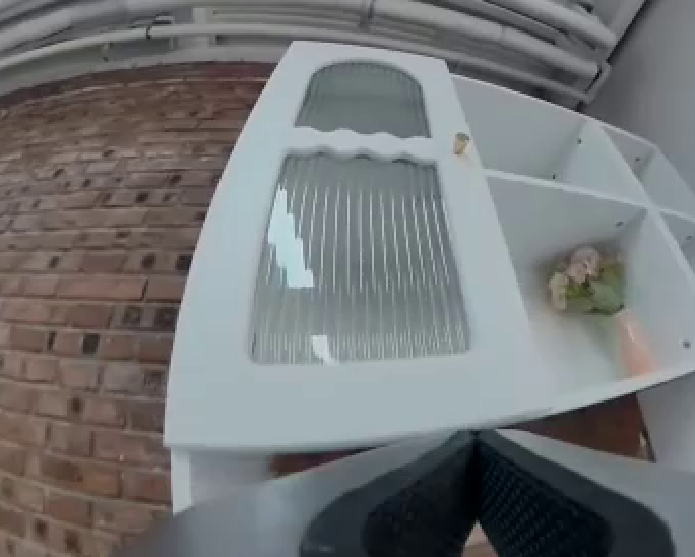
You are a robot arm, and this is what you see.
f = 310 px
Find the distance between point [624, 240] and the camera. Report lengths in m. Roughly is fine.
Roughly 0.44 m.
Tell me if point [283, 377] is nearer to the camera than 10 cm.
No.
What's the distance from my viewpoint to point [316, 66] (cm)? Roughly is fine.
Point [316, 66] sits about 47 cm away.
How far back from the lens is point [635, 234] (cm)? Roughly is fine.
Approximately 42 cm.
